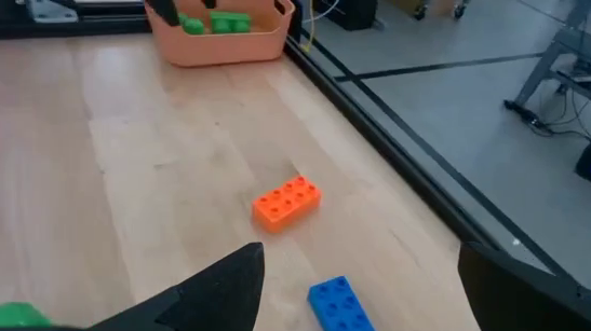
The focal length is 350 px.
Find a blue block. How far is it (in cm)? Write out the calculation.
Location: (346, 325)
Edges: (324, 329), (363, 311)
Apparent size = sqrt((363 - 324)^2 + (329 - 311)^2) = 43 px
Actual size: about 3.3 cm
Distance from the camera = focal length * actual size / apparent size = 350 * 3.3 / 43 = 26.9 cm
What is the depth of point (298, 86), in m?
0.51
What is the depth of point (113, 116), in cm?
39.5
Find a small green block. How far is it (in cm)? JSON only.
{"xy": [192, 22], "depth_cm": 50.8}
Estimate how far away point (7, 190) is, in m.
0.31
